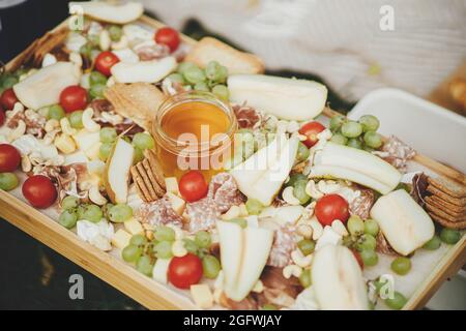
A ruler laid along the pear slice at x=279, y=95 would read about 8.0 cm.
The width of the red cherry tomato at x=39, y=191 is 2.7 cm.
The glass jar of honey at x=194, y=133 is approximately 6.4 cm in width.
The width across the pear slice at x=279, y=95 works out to 3.1 cm.
